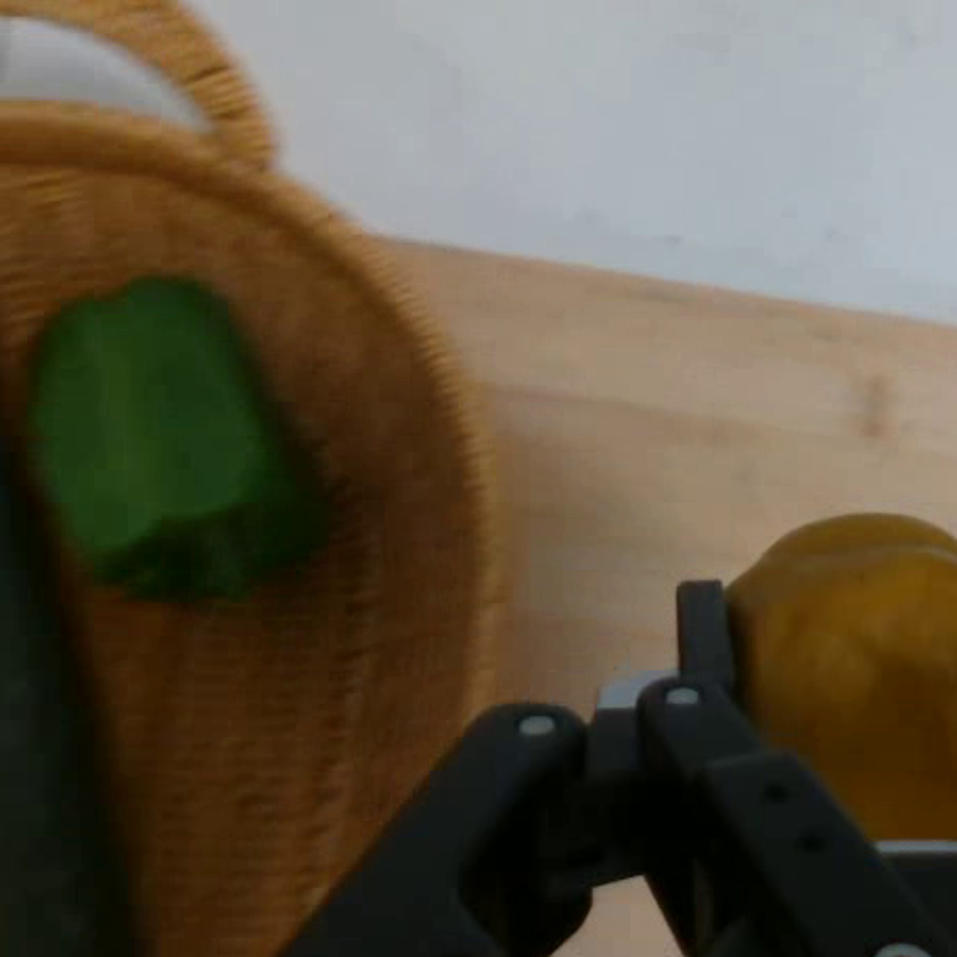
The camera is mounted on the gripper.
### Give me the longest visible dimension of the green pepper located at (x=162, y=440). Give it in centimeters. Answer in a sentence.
The physical length of the green pepper located at (x=162, y=440) comes to roughly 9.3 centimeters.

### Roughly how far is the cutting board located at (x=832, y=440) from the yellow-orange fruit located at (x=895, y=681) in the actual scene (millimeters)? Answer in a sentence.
The segment joining the cutting board located at (x=832, y=440) and the yellow-orange fruit located at (x=895, y=681) has a length of 228 millimeters.

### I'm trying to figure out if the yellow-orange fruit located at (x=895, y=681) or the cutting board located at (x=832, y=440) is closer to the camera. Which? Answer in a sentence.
Looking at the yellow-orange fruit located at (x=895, y=681) and the cutting board located at (x=832, y=440), the camera sits closer to the yellow-orange fruit.

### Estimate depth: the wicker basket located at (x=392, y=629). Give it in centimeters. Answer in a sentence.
The camera sees the wicker basket located at (x=392, y=629) at a depth of 37.7 centimeters.

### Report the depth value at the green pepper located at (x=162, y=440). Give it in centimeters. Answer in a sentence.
The green pepper located at (x=162, y=440) appears at a camera distance of 33.8 centimeters.

